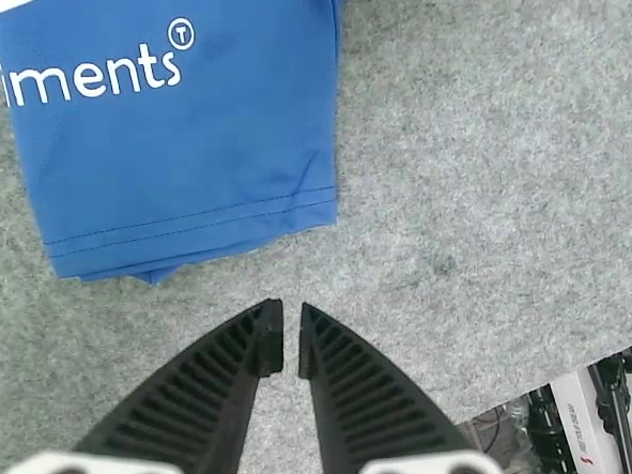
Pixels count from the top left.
Could you tell me how far apart the point at column 149, row 21 and the point at column 468, row 348 really are? [mm] Answer in JSON.
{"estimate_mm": 241}
I'd like to know the distance between the point at column 250, row 441 and the point at column 419, row 227. [mm] Answer in JSON.
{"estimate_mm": 157}
Distance from the point at column 156, row 327 to the point at column 134, row 141? [mm] Answer in JSON.
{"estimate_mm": 100}
delta depth the point at column 250, row 441 vs the point at column 134, row 141? [mm] Answer in JSON.
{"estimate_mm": 70}
At what distance from the camera does the point at column 603, row 226 appear? [mm] Answer in JSON.
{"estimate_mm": 283}
Would you say the point at column 419, row 227 is behind the point at column 149, row 21, depth-wise, from the camera's view? Answer in JSON.
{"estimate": true}
